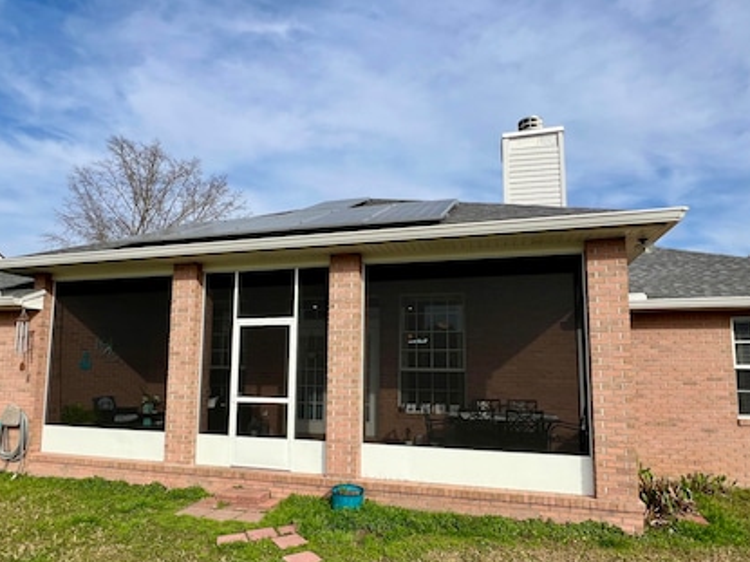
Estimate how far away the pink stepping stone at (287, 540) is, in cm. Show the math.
Edge pixels: (275, 545), (305, 539)
Physical size ≈ 32.8 cm
Size in pixels = √((305 − 275)² + (545 − 539)²) = 31 px
Focal length ≈ 480 px
Distance = focal length × physical size / size in pixels = 480 × 32.8 / 31 = 507.9 cm
